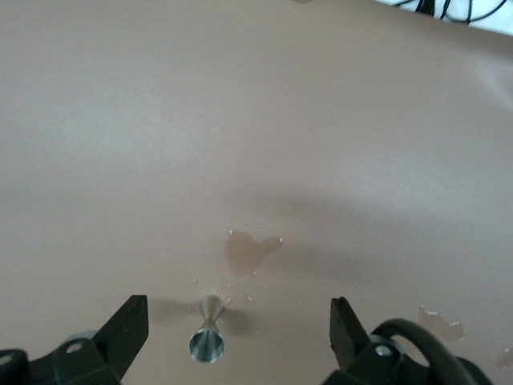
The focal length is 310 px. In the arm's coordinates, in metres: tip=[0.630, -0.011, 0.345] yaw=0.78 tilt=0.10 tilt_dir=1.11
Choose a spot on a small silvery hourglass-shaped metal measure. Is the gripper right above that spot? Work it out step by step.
Small silvery hourglass-shaped metal measure: at (207, 342)
Going straight down, the gripper lands at: (233, 221)
Error right in the picture ≈ -0.040 m
Error up in the picture ≈ -0.153 m
Picture right, in the arm's axes = (cos(yaw), sin(yaw)) = (cos(0.78), sin(0.78)) = (0.711, 0.703)
Picture up, in the arm's axes = (-sin(yaw), cos(yaw)) = (-0.703, 0.711)
Move = error right × picture right + error up × picture up = -0.040 × (0.711, 0.703) + (-0.153) × (-0.703, 0.711) = (0.079, -0.137) m
Goal = tip + move = (0.630, -0.011) + (0.079, -0.137) = (0.709, -0.148) m
Length of the move = √(0.079² + (-0.137)²) = 0.158 m
Lined up (within 0.02 m)? 0.158 ≥ 0.02, so no
